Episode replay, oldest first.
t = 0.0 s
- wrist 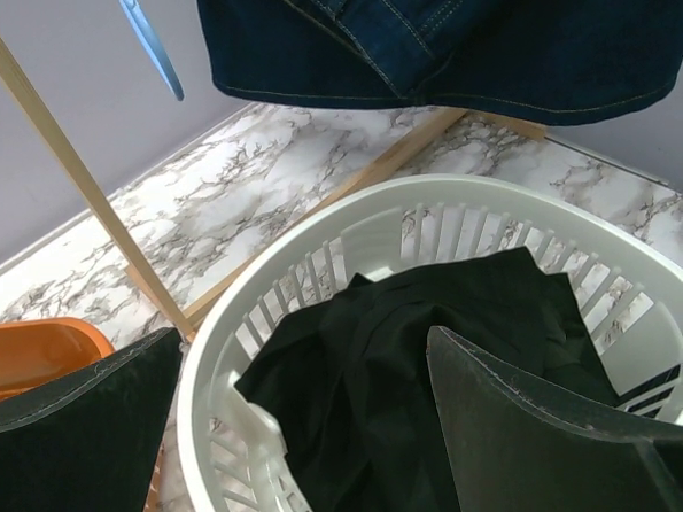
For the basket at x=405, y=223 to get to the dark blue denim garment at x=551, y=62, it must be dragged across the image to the right.
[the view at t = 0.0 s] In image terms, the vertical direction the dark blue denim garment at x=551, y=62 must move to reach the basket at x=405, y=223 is down.
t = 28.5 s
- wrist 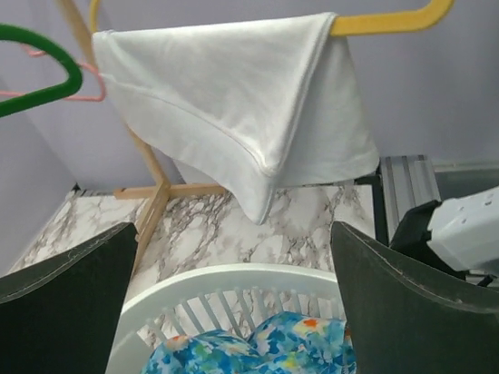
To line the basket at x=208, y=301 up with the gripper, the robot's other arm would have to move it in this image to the right.
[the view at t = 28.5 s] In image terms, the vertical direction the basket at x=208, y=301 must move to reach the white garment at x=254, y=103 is up.
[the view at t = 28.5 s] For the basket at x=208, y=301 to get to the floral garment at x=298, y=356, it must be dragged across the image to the right.
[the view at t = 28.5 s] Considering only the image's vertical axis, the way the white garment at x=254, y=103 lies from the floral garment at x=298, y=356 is up.
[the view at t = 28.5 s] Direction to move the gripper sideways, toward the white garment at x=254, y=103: right.
